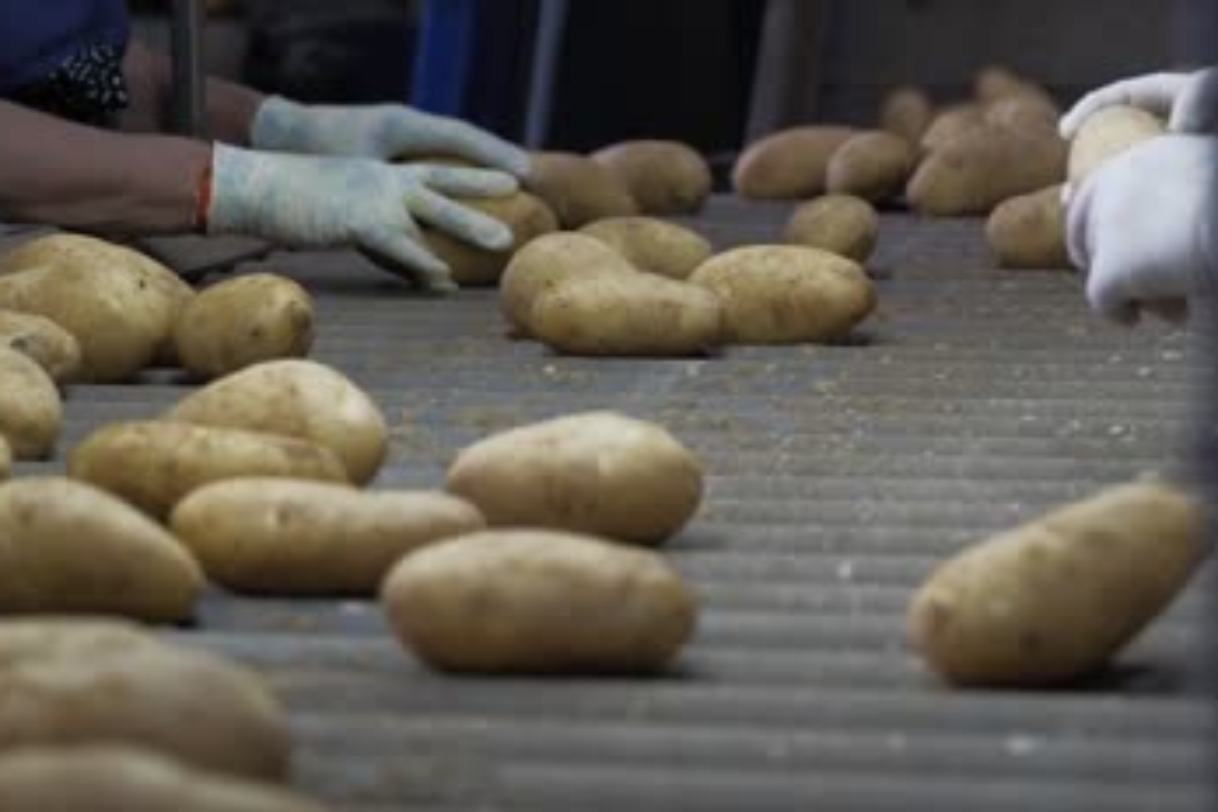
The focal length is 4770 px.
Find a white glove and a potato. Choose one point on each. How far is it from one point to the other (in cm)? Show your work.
White glove: pixel (351, 204), depth: about 281.9 cm
Potato: pixel (540, 603), depth: about 179.2 cm
Offset across the image: about 23.5 cm
Depth offset = 281.9 - 179.2 = 102.7 cm
Total distance = sqrt(offset across the image^2 + depth offset^2) = sqrt(23.5^2 + 102.7^2) = 105.4 cm
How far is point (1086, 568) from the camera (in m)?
1.806
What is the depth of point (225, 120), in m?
3.359
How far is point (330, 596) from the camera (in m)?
1.942
